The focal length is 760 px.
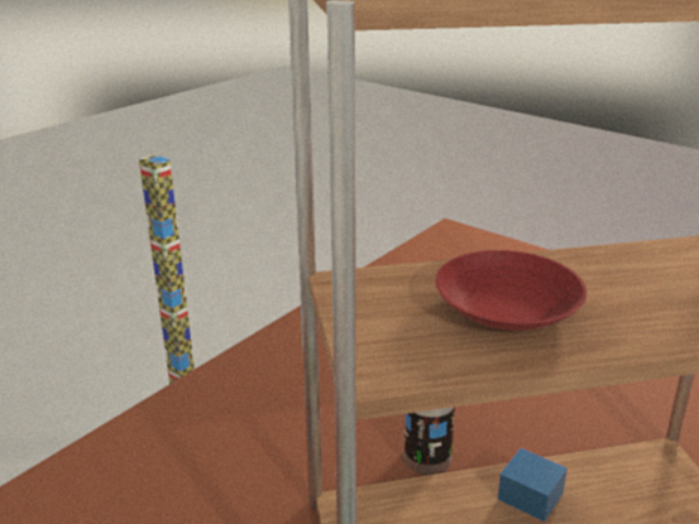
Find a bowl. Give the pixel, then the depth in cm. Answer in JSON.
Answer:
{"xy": [511, 289], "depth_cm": 67.6}

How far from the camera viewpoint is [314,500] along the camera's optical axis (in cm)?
83.9

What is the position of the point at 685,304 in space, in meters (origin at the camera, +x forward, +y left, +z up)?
(0.658, -0.295, -0.038)

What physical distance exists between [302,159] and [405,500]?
40.0 centimetres

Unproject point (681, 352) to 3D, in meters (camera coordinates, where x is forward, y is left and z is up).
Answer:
(0.593, -0.263, -0.072)

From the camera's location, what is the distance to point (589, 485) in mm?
845

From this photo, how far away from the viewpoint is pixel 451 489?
33.25 inches

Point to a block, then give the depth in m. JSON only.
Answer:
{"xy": [532, 484], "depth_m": 0.798}

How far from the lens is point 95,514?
84.6 centimetres

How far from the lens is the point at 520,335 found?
0.62 m

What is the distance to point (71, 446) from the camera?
0.94 m

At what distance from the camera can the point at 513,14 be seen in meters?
0.44

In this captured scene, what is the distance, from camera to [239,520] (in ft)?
2.73
